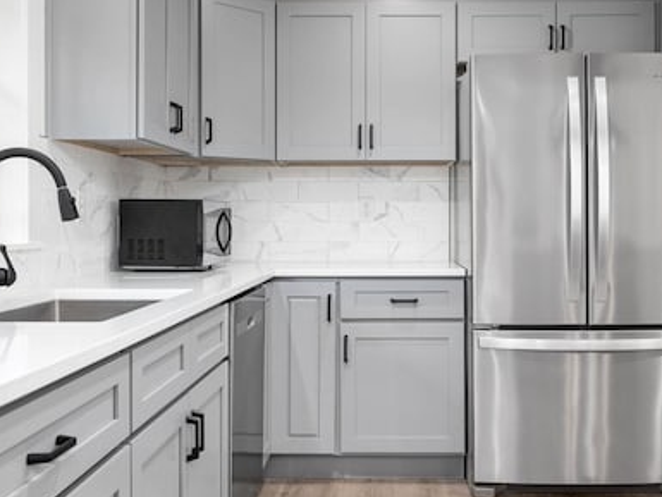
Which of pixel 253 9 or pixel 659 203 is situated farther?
pixel 253 9

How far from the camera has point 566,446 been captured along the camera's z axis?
2.82 meters

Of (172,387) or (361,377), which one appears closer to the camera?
(172,387)

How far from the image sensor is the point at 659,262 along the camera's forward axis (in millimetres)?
2777

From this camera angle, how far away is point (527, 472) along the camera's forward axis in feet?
9.34

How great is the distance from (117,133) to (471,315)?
5.24 ft

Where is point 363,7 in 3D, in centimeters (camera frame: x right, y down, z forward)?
(17, -121, 338)

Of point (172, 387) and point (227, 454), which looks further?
point (227, 454)

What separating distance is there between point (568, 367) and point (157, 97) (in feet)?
6.53

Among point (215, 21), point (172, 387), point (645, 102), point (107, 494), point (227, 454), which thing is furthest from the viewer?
point (215, 21)

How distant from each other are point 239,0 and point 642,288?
7.47 ft

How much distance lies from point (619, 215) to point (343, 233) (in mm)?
1509

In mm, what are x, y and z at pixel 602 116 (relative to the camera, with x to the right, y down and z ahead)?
(1126, -549, 2729)

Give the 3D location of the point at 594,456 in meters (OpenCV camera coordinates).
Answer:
(1.10, 0.87, 2.82)

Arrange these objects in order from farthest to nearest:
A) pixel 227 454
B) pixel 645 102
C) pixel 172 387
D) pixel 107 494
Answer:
pixel 645 102 > pixel 227 454 > pixel 172 387 > pixel 107 494

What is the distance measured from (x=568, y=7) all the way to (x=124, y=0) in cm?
210

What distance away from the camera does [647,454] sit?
282cm

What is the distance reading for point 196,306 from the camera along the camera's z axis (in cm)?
188

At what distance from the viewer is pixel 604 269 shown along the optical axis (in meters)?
2.77

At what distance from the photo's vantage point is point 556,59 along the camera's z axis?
277cm

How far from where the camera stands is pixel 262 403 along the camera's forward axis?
9.63ft

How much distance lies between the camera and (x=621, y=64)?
2761mm

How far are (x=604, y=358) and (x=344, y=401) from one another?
1152 millimetres
